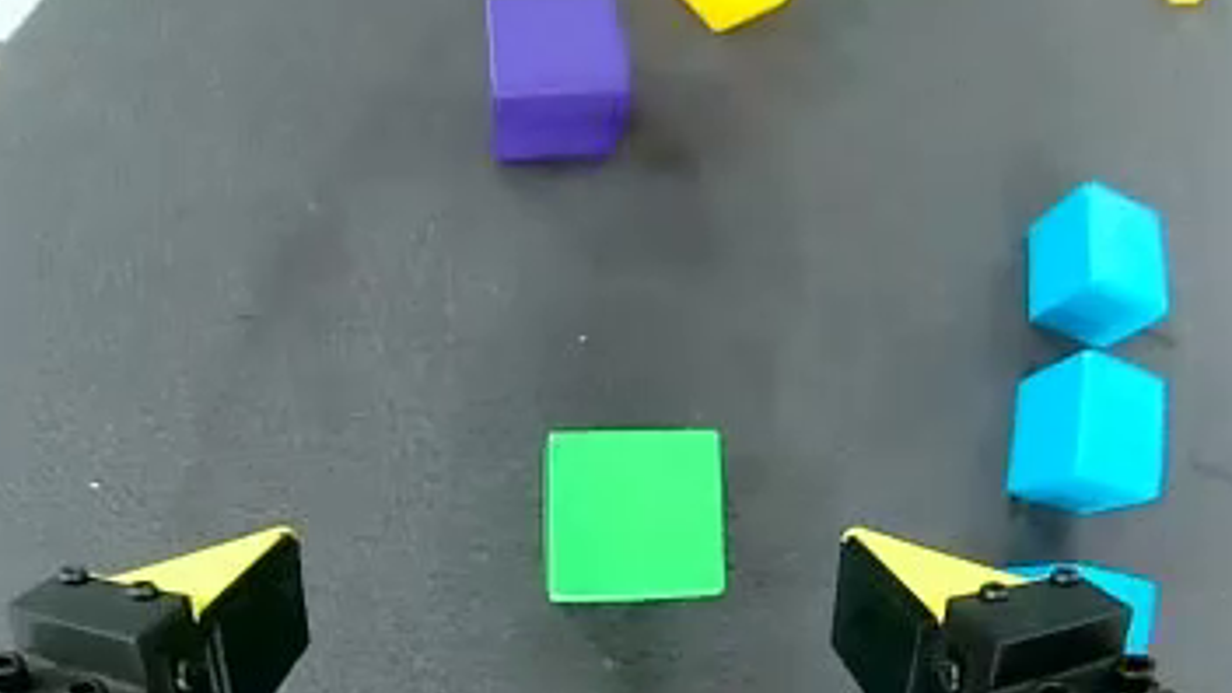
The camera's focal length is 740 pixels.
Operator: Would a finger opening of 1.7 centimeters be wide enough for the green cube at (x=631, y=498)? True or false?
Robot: False
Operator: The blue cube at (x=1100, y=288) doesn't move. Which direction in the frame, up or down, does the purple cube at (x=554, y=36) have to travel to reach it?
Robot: Down
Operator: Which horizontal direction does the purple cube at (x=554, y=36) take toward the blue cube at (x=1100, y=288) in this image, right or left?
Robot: Right
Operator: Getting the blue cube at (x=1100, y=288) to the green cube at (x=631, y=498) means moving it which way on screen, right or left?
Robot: Left
